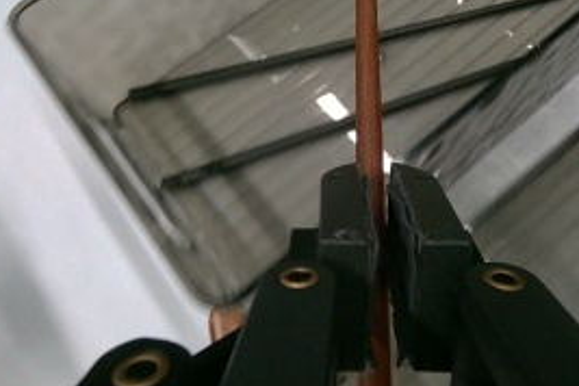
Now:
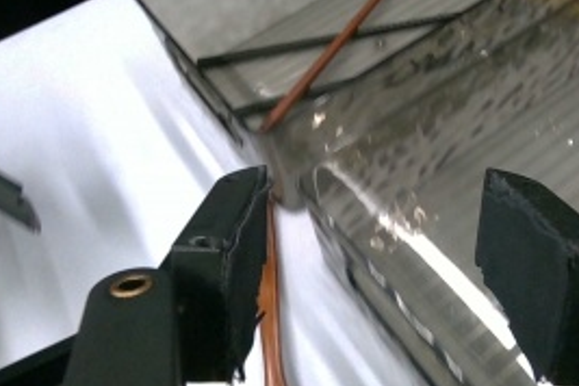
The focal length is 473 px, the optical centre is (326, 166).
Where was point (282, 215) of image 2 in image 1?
hidden
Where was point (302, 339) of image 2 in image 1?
out of view
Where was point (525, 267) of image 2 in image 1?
on the gripper
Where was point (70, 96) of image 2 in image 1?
out of view
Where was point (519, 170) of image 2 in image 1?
out of view
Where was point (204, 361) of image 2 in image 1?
on the gripper
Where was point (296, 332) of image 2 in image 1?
out of view
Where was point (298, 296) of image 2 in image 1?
out of view
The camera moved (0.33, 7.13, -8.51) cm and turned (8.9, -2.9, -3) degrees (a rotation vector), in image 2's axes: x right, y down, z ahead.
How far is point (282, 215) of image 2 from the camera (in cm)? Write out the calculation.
Same point in image 1: hidden, so can't triangulate
Depth by eye ≈ 27.3 cm
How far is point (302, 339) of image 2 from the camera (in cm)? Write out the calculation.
Same point in image 1: out of view, so can't triangulate
Depth by eye ≈ 23.2 cm
